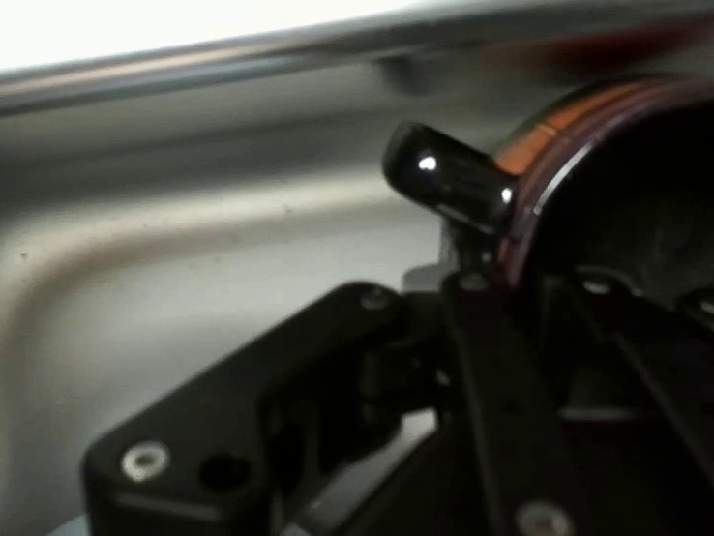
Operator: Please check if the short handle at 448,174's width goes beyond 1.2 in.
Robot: no
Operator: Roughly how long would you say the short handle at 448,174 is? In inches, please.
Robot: 1.1 in
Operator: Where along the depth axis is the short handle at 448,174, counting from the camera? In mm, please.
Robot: 148 mm
